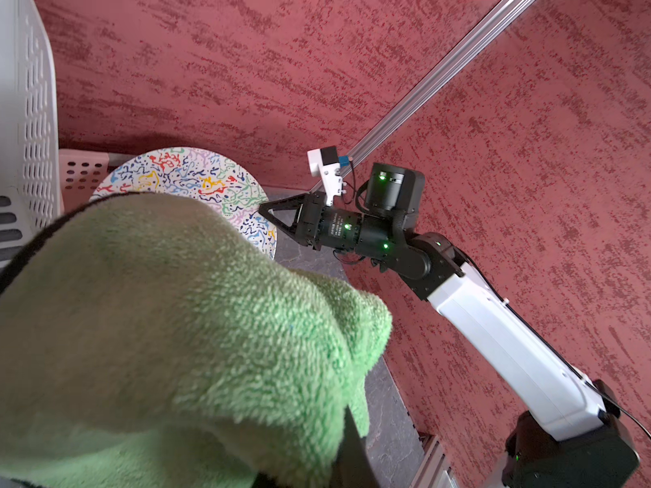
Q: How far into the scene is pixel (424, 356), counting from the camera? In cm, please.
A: 74
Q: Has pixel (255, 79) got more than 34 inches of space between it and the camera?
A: No
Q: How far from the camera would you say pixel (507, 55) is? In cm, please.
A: 59
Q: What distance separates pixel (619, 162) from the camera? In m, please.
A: 0.51
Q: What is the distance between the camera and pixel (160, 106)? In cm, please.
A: 42
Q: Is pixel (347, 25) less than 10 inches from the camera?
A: No
